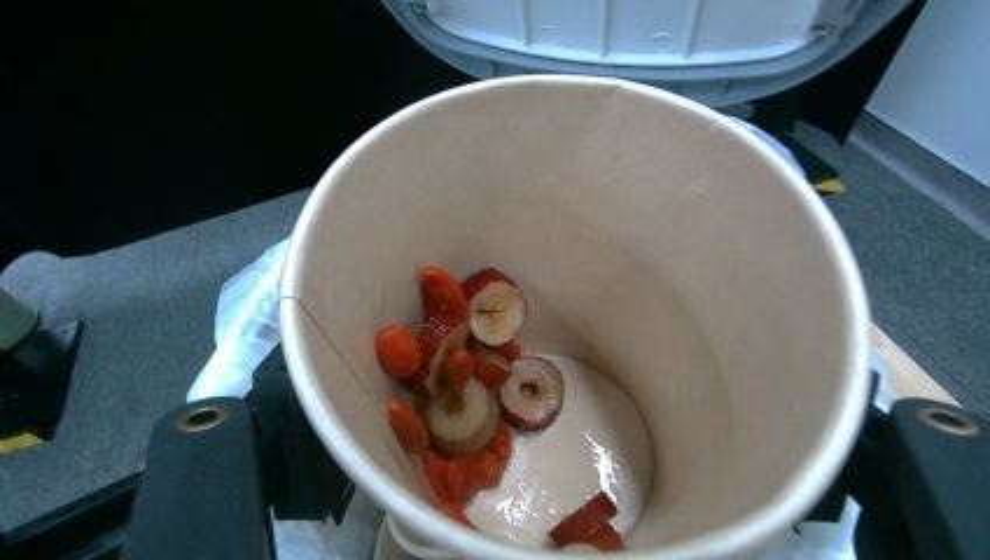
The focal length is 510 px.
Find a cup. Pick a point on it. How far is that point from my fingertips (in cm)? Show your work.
Where the fingertips would meet: at (533, 309), depth ≈ 11.2 cm
Cup: at (573, 316), depth ≈ 16.6 cm
Forward = object depth - fingertip depth = 16.6 - 11.2 = 5.4 cm
Right of the fingertips ≈ 1.7 cm
Down from the fingertips ≈ 0.5 cm
Distance = sqrt(forward^2 + right^2 + down^2) = sqrt(5.4^2 + 1.7^2 + 0.5^2) = 5.7 cm
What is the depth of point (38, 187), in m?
1.118
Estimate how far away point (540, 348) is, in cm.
17.4
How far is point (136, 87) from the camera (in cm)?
103.0
